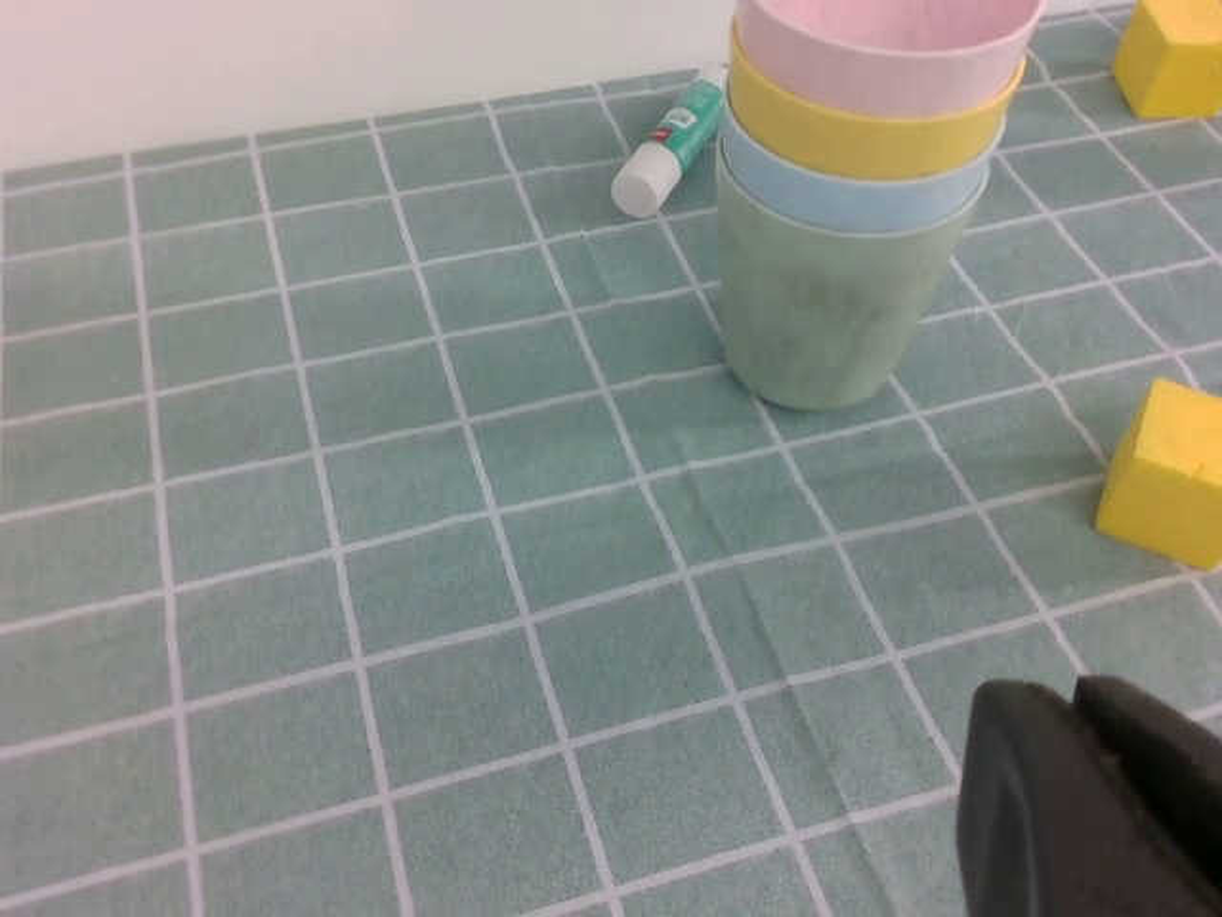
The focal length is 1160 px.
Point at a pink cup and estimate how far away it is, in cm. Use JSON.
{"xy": [884, 58], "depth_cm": 27.4}
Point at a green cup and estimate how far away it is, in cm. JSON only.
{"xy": [825, 306], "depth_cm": 34.1}
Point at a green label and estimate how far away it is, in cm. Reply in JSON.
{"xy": [694, 119], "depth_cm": 47.2}
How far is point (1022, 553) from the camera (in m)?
0.355
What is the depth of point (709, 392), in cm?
39.7
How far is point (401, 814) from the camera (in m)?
0.297
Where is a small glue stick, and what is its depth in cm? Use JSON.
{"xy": [646, 180], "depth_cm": 44.7}
